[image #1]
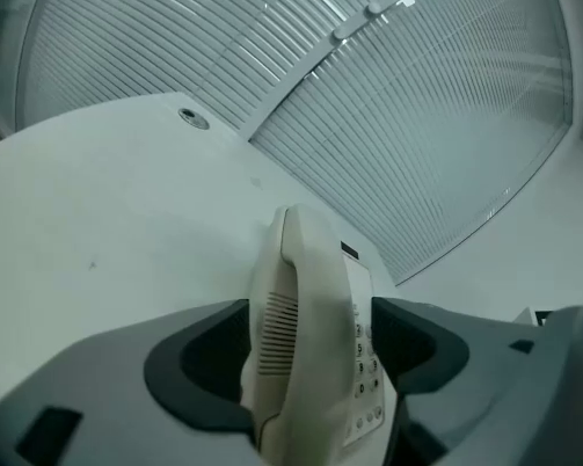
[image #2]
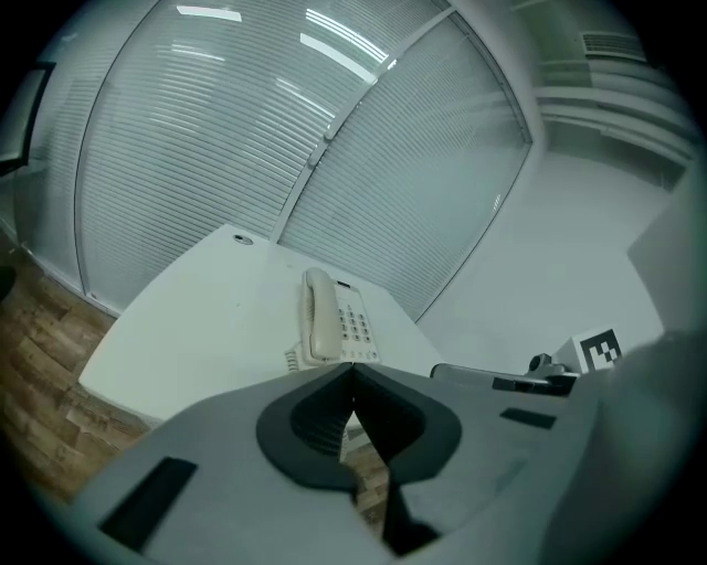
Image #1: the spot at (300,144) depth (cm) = 43.5
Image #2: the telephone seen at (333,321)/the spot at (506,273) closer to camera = telephone seen at (333,321)
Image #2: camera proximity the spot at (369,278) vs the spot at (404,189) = spot at (404,189)
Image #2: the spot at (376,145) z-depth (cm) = 54.0
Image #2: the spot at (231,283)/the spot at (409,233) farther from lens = spot at (409,233)
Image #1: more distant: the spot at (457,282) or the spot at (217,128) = spot at (457,282)
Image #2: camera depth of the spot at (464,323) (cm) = 95.9
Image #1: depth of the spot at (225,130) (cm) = 34.8
